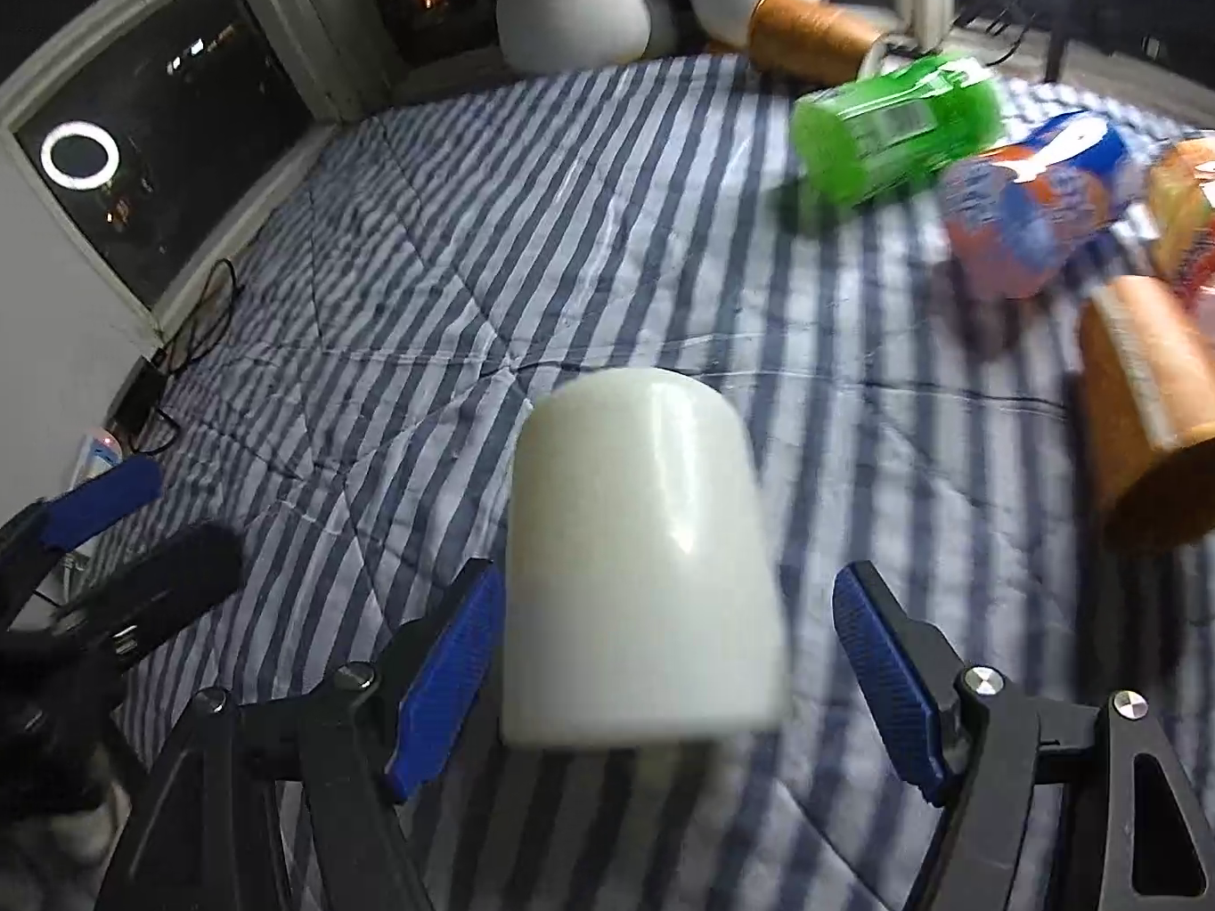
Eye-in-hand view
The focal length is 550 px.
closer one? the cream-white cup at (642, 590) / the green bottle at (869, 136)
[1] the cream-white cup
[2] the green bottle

1

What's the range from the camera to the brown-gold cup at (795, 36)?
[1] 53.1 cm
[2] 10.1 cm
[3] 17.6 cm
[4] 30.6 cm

4

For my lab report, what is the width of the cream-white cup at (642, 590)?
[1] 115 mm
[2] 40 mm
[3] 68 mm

3

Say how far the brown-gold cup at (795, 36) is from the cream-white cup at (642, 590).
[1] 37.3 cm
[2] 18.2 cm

1

